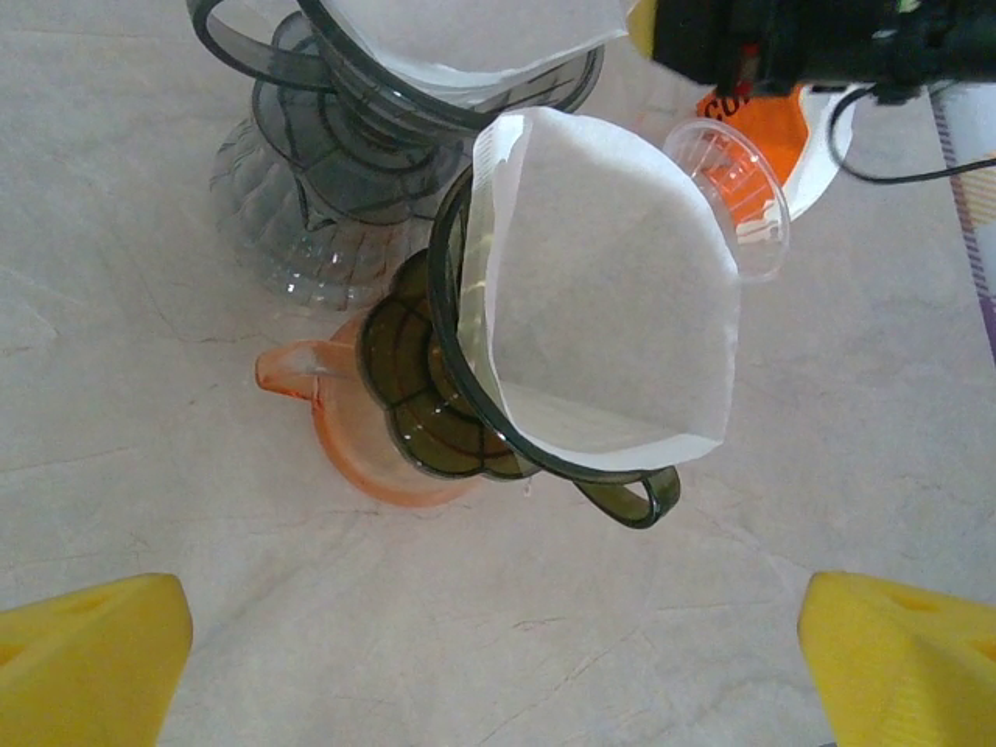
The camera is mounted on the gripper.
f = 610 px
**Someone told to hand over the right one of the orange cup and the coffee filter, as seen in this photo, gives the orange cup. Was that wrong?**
Yes

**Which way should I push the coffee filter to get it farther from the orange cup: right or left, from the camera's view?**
Right

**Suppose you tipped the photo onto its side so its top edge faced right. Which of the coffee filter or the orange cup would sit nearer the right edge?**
The coffee filter

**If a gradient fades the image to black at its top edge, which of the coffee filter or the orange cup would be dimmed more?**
The coffee filter

